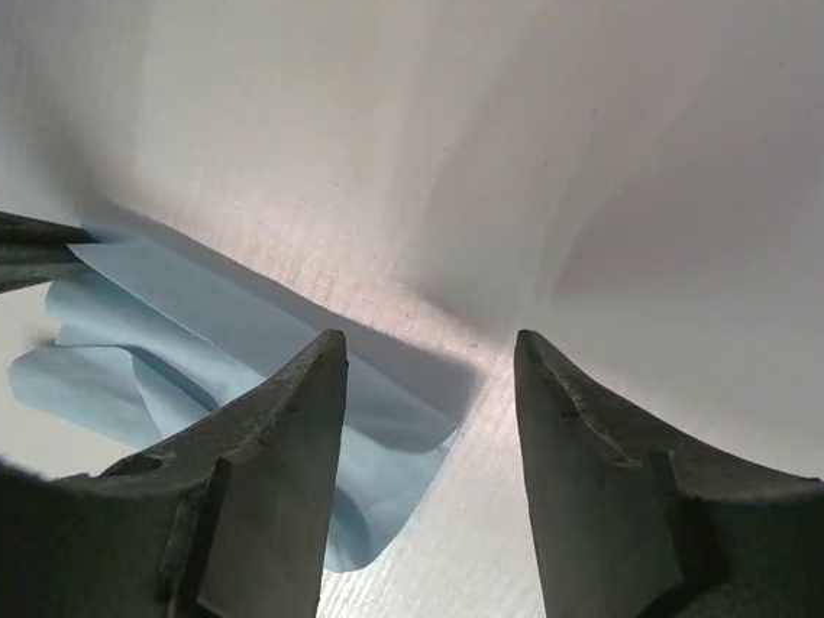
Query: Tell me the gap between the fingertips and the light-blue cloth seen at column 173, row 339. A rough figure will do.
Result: Approximately 95 mm
